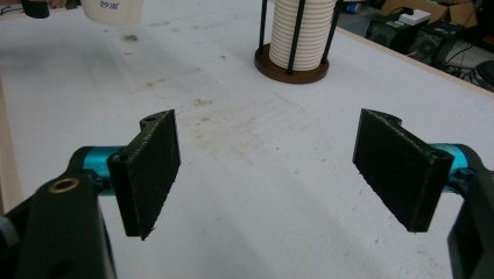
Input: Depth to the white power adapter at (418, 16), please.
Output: Roughly 151.2 centimeters.
